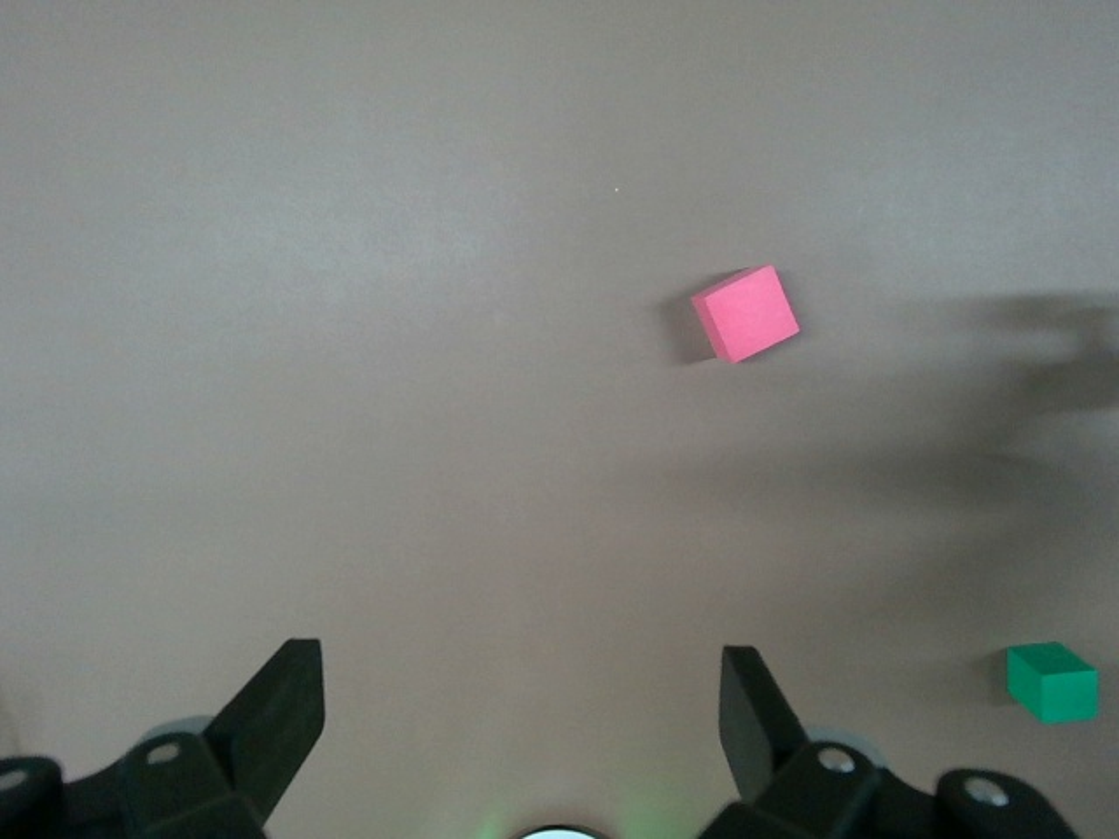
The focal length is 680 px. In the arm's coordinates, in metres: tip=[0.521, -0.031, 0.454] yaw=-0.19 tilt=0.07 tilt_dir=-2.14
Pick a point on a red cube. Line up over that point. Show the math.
Red cube: at (745, 315)
Going straight down, the gripper lands at: (567, 418)
Gap right in the picture ≈ 0.147 m
Gap up in the picture ≈ 0.089 m
Picture right, in the arm's axes = (cos(yaw), sin(yaw)) = (cos(-0.19), sin(-0.19)) = (0.982, -0.189)
Picture up, in the arm's axes = (-sin(yaw), cos(yaw)) = (0.189, 0.982)
Move = gap right × picture right + gap up × picture up = 0.147 × (0.982, -0.189) + 0.089 × (0.189, 0.982) = (0.161, 0.060) m
Goal = tip + move = (0.521, -0.031) + (0.161, 0.060) = (0.682, 0.029) m
Length of the move = √(0.161² + 0.060²) = 0.172 m
Lined up to begin with (within 0.02 m)? 0.172 ≥ 0.02, so no
